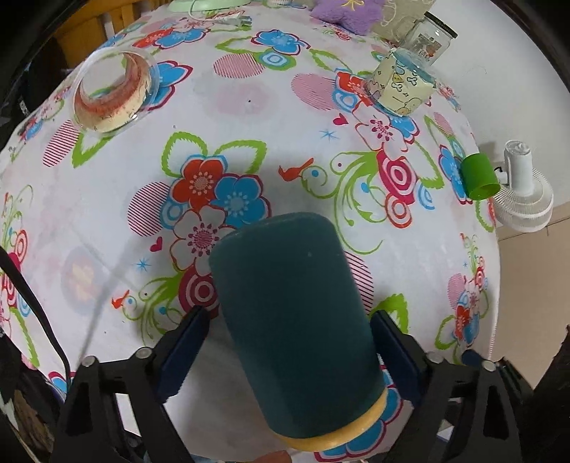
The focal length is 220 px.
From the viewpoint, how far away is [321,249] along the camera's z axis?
8.8 centimetres

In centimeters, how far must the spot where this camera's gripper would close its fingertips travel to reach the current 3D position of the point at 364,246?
7.1

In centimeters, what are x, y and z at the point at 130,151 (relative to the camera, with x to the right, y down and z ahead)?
(-12.0, -7.5, 12.4)

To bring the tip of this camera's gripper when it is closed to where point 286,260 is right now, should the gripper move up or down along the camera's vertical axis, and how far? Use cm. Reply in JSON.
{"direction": "up", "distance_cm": 3.0}

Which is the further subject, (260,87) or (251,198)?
(260,87)

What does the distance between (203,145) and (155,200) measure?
2.07 inches

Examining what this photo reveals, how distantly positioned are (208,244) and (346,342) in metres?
0.095

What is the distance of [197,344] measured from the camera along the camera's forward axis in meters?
0.097

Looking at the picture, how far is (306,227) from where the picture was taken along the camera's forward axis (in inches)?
3.50

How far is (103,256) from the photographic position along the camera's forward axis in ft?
0.353

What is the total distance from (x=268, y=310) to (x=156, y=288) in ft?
0.266

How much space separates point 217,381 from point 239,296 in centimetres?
7.3

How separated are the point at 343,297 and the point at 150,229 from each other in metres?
0.120

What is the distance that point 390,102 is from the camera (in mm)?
181

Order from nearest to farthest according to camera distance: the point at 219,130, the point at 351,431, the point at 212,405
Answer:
the point at 351,431
the point at 212,405
the point at 219,130

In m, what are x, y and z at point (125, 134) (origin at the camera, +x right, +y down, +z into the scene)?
(-0.133, -0.094, 0.125)

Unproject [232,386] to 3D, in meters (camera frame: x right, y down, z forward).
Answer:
(-0.034, 0.085, 0.113)

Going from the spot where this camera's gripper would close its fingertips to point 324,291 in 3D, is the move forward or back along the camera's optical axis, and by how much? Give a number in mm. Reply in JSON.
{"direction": "back", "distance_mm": 47}

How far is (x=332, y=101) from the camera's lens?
0.177 metres

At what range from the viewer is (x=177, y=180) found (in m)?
0.129

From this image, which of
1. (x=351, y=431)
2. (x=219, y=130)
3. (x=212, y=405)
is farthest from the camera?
(x=219, y=130)

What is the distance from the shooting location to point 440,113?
242mm

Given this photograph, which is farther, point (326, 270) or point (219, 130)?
point (219, 130)

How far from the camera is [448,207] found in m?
0.189

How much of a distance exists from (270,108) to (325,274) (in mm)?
150

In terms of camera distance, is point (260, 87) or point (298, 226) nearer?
point (298, 226)

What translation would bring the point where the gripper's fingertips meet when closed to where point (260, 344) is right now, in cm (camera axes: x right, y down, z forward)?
(-1.0, 0.2, -5.2)
